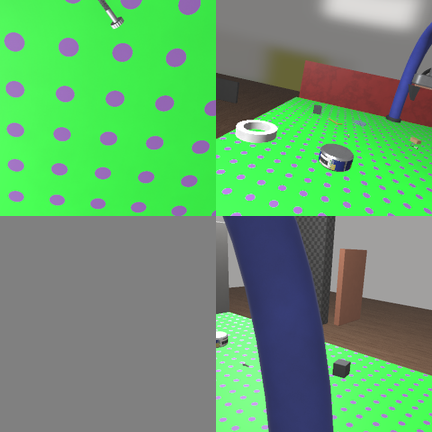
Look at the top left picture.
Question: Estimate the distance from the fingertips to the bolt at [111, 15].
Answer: Around 0.168 m, I'd say.

